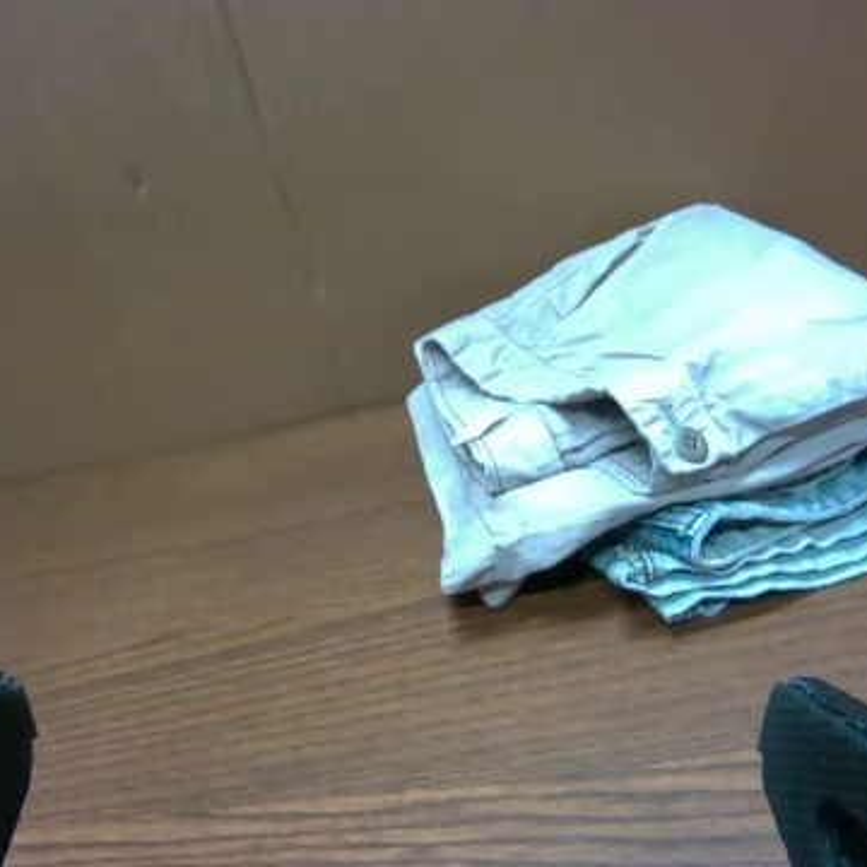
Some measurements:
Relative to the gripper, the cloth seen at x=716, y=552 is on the right.
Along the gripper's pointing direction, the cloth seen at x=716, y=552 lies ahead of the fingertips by 21.4 centimetres.
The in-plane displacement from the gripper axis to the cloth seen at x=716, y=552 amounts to 13.7 centimetres right and 11.7 centimetres down.
